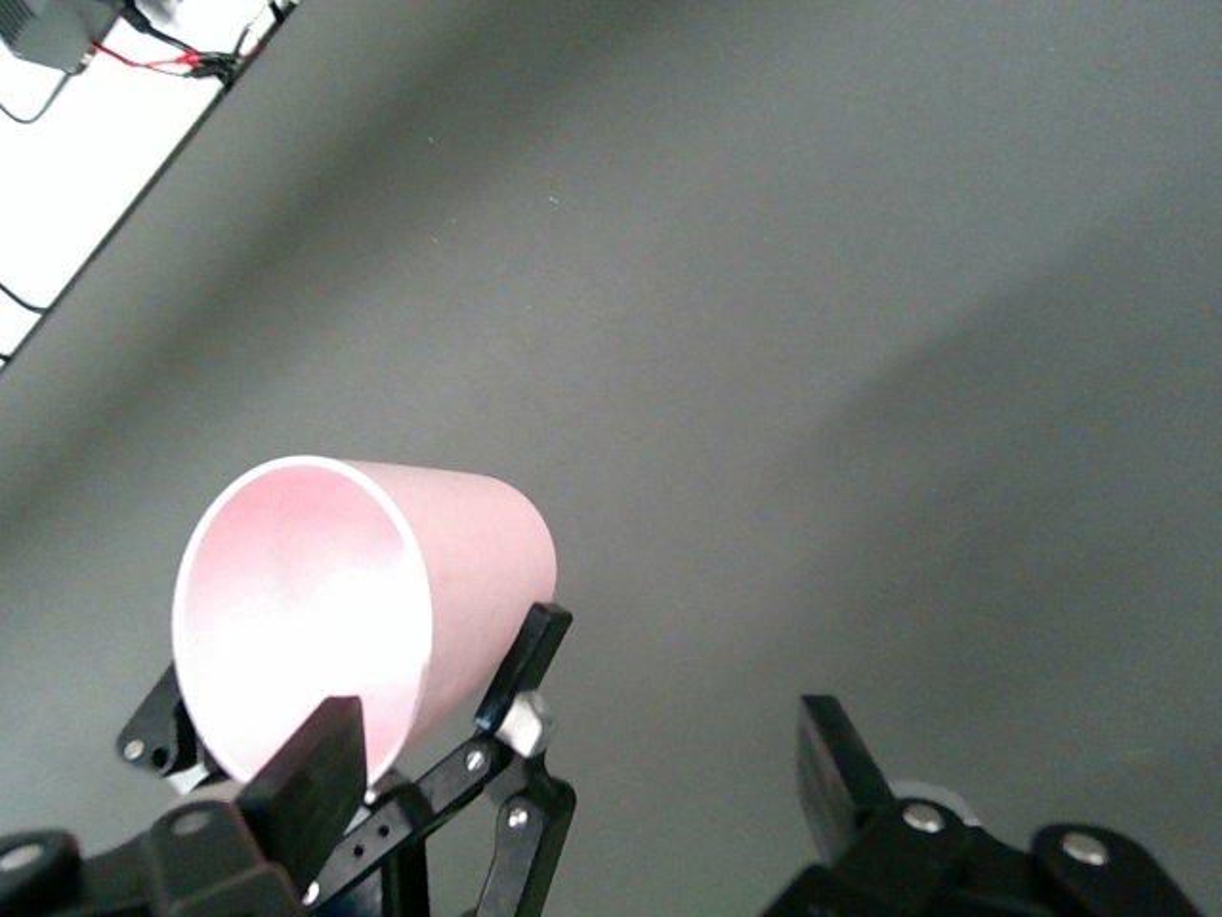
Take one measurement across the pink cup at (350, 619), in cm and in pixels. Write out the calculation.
True size ~ 9.2 cm
Edges: (172, 617), (522, 622)
Size in pixels = sqrt((522 - 172)**2 + (622 - 617)**2) = 350 px
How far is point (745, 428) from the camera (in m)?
0.55
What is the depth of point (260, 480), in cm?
19.3
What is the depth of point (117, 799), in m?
0.80
